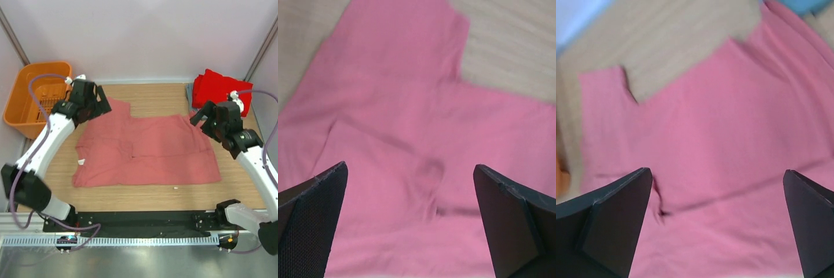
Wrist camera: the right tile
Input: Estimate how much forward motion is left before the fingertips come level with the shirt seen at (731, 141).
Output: Close to 0.171 meters.
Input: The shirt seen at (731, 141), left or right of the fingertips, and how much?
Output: Roughly 0.021 meters right for the shirt seen at (731, 141).
